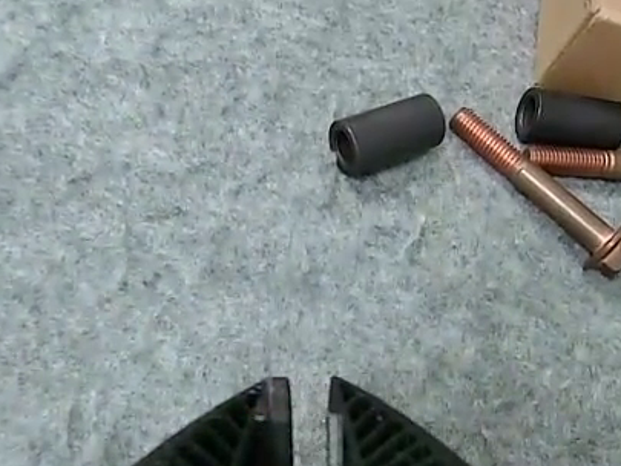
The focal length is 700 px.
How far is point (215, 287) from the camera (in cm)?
21.1
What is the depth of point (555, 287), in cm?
22.6
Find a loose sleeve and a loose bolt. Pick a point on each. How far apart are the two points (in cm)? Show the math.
Loose sleeve: pixel (387, 134), depth ≈ 22.4 cm
Loose bolt: pixel (545, 192), depth ≈ 22.6 cm
Gap in the image plane ≈ 5.5 cm
Depth gap = 22.6 - 22.4 = 0.2 cm
Straight-line distance = sqrt(gap in the image plane^2 + depth gap^2) = sqrt(5.5^2 + 0.2^2) = 5.5 cm
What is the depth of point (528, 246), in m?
0.23
